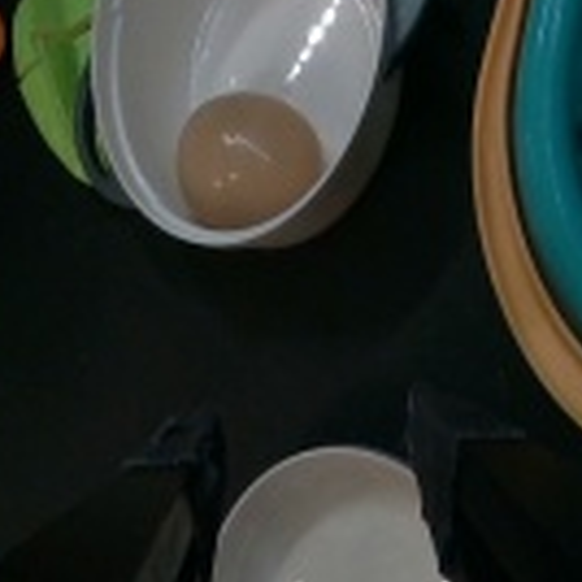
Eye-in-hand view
[request] What's the distance from my viewpoint to the surface at (423, 232)?
[reply] Approximately 27.8 centimeters.
[request] Compute the depth of the surface at (210, 228) in camera coordinates.
[reply] Approximately 27.1 centimeters.
[request] Looking at this photo, what's the depth of the surface at (484, 393)?
[reply] Approximately 26.3 centimeters.
